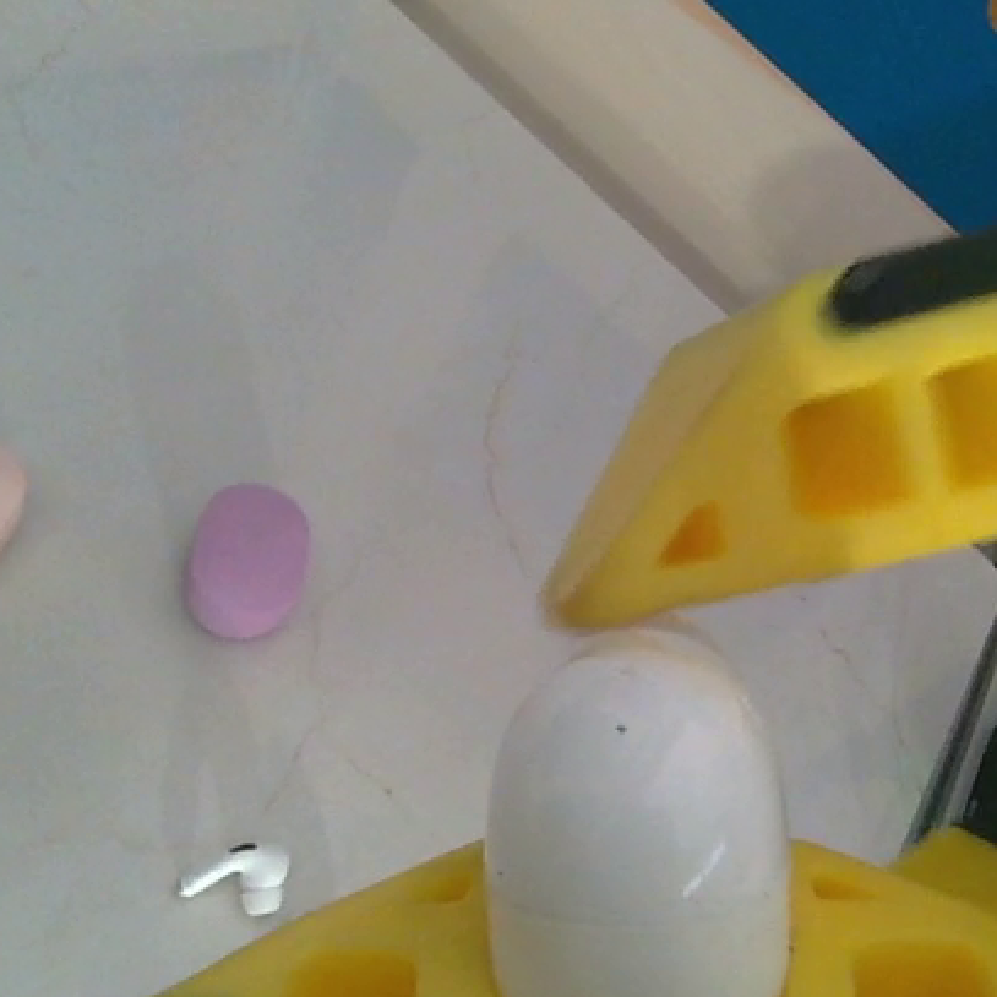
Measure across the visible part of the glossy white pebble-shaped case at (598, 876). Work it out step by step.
True size ≈ 2.0 cm
Opposite edges: (488, 876), (790, 876)
Size in the image = 790 − 488 = 302 px
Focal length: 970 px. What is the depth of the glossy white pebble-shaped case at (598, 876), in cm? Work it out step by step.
Depth = focal length × true size ÷ size in the image = 970 × 2.0 ÷ 302 = 6.4 cm
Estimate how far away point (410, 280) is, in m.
0.529
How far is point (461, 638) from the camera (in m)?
0.408
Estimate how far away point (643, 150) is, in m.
0.744
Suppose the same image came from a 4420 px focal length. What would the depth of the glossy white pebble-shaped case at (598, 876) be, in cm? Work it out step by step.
Depth = focal length × true size ÷ size in the image = 4420 × 2.0 ÷ 302 = 29.3 cm
